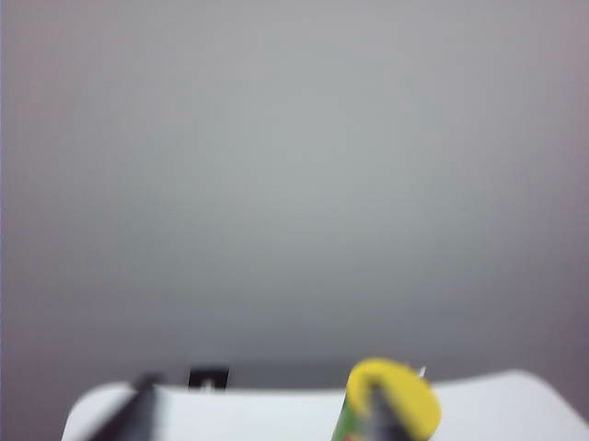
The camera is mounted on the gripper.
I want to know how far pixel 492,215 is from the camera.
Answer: 892 mm
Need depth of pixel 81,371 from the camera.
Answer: 892 mm
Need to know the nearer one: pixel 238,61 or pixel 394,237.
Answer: Pixel 238,61
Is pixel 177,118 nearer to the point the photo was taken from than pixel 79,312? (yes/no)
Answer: Yes
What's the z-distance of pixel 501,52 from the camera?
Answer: 727 mm
